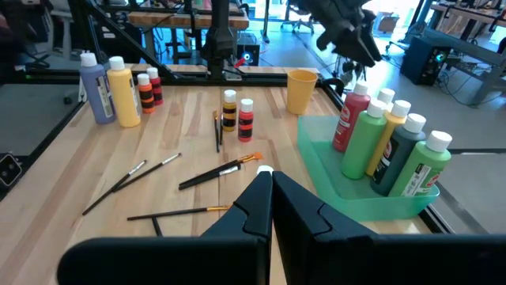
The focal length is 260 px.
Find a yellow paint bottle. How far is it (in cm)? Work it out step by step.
Pixel: (122, 85)
Opposite edges: (115, 56), (131, 127)
Apparent size = √((131 - 115)² + (127 - 56)²) = 73 px
Real size ≈ 16.4 cm
Distance = focal length · real size / apparent size = 260 · 16.4 / 73 = 58.4 cm
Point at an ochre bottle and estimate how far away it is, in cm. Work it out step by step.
Pixel: (229, 98)
Opposite edges: (229, 89), (229, 131)
Apparent size = 131 - 89 = 42 px
Real size ≈ 10.0 cm
Distance = focal length · real size / apparent size = 260 · 10.0 / 42 = 61.9 cm
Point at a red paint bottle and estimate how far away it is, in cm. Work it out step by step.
Pixel: (245, 130)
Opposite edges: (243, 142), (247, 99)
Apparent size = √((247 - 243)² + (142 - 99)²) = 43 px
Real size ≈ 10.0 cm
Distance = focal length · real size / apparent size = 260 · 10.0 / 43 = 60.5 cm
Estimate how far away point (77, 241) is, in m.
0.366
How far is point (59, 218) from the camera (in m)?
0.397
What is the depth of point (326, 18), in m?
0.426
